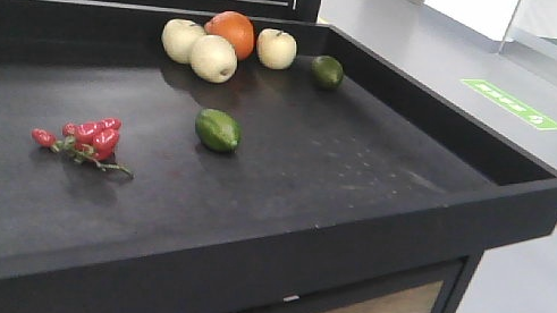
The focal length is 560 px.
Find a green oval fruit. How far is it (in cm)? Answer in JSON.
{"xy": [217, 130], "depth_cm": 79.1}
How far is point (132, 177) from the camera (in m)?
0.707
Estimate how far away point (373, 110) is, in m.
1.119
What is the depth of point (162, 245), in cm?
50.2
